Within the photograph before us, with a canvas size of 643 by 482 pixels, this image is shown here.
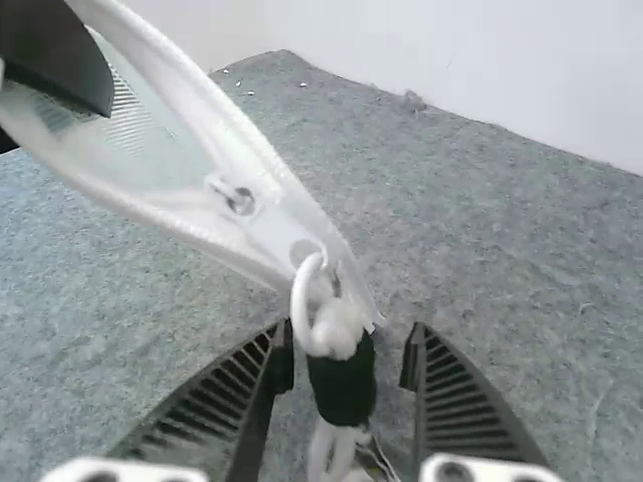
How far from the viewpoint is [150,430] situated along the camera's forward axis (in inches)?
3.27

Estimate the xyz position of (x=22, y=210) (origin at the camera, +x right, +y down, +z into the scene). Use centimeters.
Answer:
(-30.5, -3.1, 45.0)

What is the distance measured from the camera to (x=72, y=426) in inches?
10.91

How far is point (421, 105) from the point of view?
0.530 meters

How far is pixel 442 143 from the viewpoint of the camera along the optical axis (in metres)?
0.468

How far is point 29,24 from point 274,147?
0.369 metres

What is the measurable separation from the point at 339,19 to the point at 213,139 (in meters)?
0.518

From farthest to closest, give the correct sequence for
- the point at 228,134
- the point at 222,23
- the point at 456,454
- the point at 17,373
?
the point at 222,23
the point at 17,373
the point at 228,134
the point at 456,454

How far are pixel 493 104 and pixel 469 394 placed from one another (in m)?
0.462

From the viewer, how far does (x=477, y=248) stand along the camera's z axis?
356 millimetres

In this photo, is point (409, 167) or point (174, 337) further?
point (409, 167)

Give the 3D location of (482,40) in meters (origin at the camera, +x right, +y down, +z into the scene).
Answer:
(0.157, -0.208, 0.471)

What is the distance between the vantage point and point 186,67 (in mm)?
144

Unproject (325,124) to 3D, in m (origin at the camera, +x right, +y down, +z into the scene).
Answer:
(-0.007, -0.135, 0.518)

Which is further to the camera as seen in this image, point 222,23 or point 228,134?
point 222,23

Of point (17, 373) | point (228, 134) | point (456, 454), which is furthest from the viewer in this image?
point (17, 373)

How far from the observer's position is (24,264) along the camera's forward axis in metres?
0.390

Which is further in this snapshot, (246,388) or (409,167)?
(409,167)

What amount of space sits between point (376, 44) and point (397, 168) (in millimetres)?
219

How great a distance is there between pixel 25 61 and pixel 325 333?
110mm

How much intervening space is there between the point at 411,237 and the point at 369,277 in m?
0.056

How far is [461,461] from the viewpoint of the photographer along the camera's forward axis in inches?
2.93

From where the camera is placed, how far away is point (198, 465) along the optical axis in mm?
77
